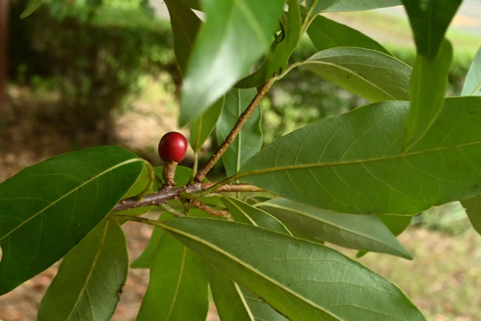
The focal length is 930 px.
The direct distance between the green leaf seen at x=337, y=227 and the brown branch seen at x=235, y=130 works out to 65 millimeters.
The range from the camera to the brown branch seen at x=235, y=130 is 351 millimeters.
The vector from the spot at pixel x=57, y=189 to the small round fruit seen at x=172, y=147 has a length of 51 millimeters.
